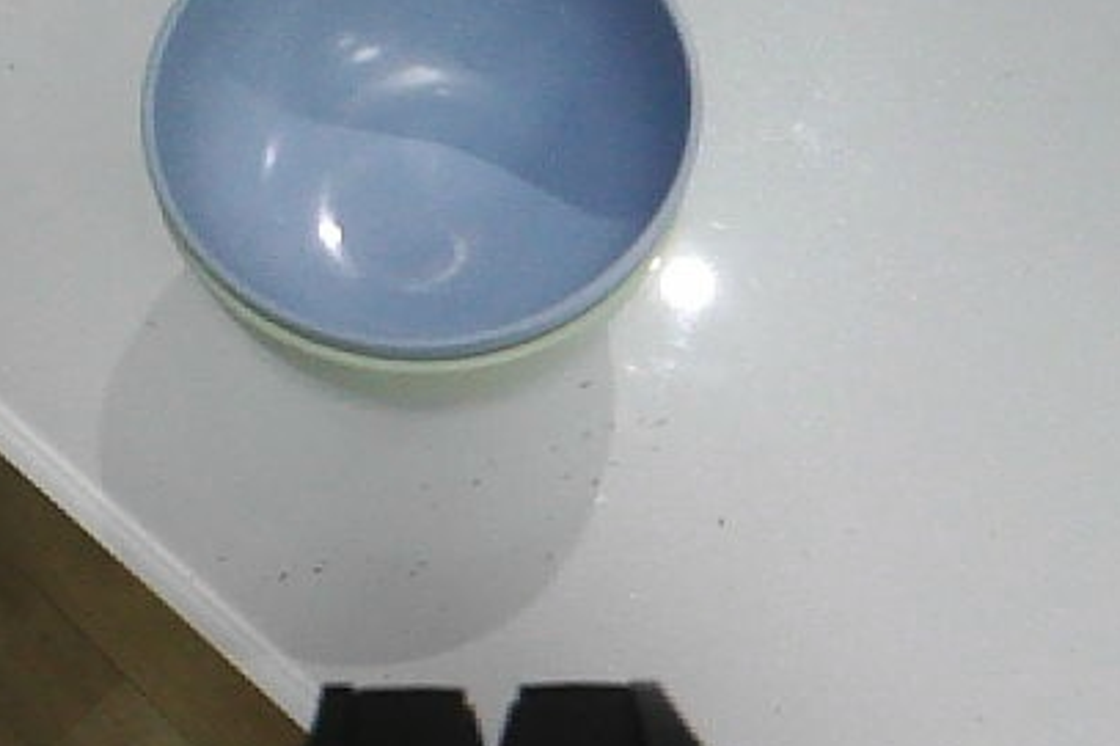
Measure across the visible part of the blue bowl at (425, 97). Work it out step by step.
Physical span ≈ 13.4 cm
Edges: (144, 119), (692, 119)
Span in pixels = 692 - 144 = 548 px
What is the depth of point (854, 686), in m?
0.342
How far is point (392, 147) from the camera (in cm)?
38.6
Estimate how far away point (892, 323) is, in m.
0.387
